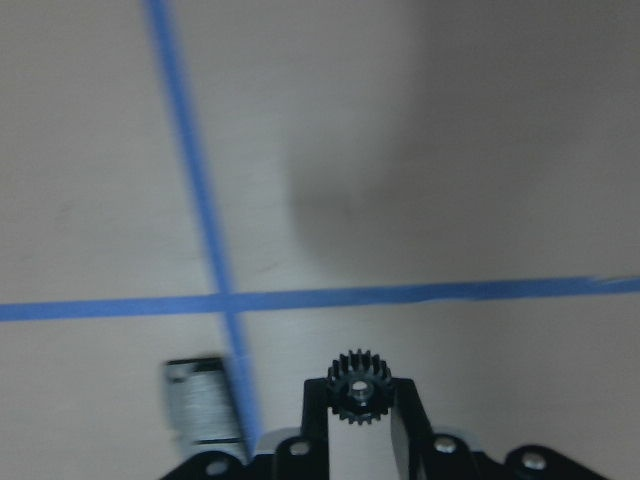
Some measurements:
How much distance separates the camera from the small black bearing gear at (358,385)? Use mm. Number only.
152

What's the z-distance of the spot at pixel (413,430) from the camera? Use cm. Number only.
11.9

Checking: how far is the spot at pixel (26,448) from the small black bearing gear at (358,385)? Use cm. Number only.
23.3

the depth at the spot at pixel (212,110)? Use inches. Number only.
8.1

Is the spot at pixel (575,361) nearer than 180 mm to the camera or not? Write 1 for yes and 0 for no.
0

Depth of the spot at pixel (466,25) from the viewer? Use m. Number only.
0.188

